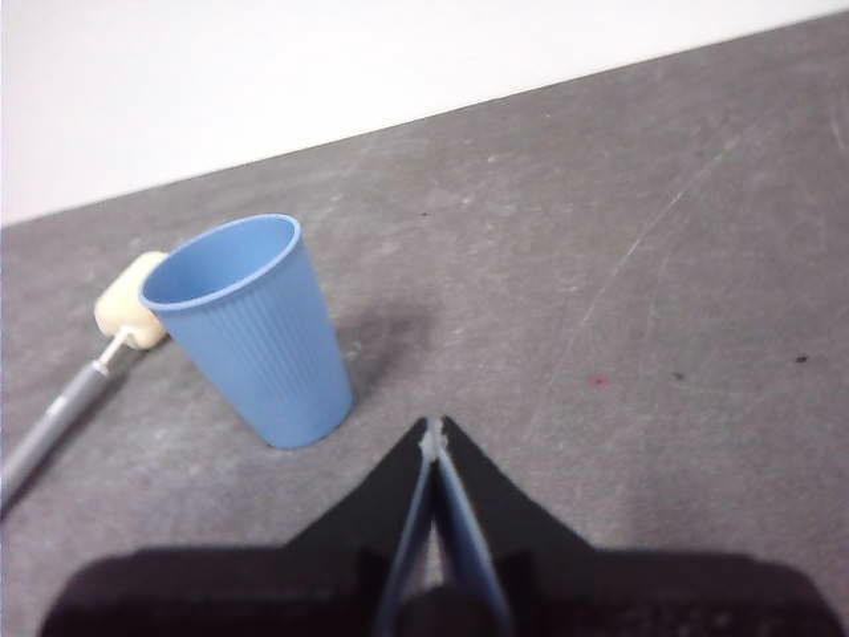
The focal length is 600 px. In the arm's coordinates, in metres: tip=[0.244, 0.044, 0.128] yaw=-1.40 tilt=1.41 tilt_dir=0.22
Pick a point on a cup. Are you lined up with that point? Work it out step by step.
Cup: pixel (252, 327)
Going straight down, the gripper lands: below the image
Gap right in the image ≈ -0.093 m
Gap up in the image ≈ 0.130 m
Image right, in the arm's axes = (cos(yaw), sin(yaw)) = (cos(-1.40), sin(-1.40)) = (0.170, -0.985)
Image up, in the arm's axes = (-sin(yaw), cos(yaw)) = (0.985, 0.170)
Move = gap right · image right + gap up · image up = -0.093 · (0.170, -0.985) + 0.130 · (0.985, 0.170) = (0.112, 0.114) m
New position = tip + move = (0.244, 0.044) + (0.112, 0.114) = (0.356, 0.158) m
Length of the move = √(0.112² + 0.114²) = 0.160 m
Lined up (within 0.02 m)? 0.160 ≥ 0.02, so no
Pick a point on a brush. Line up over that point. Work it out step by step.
Brush: pixel (93, 365)
Going straight down, the gripper lands: below the image
Gap right in the image ≈ -0.272 m
Gap up in the image ≈ 0.244 m
Image right, in the arm's axes = (cos(yaw), sin(yaw)) = (cos(-1.40), sin(-1.40)) = (0.170, -0.985)
Image up, in the arm's axes = (-sin(yaw), cos(yaw)) = (0.985, 0.170)
Move = gap right · image right + gap up · image up = -0.272 · (0.170, -0.985) + 0.244 · (0.985, 0.170) = (0.194, 0.309) m
New position = tip + move = (0.244, 0.044) + (0.194, 0.309) = (0.438, 0.353) m
Length of the move = √(0.194² + 0.309²) = 0.365 m
Lined up already (within 0.02 m)? 0.365 ≥ 0.02, so no
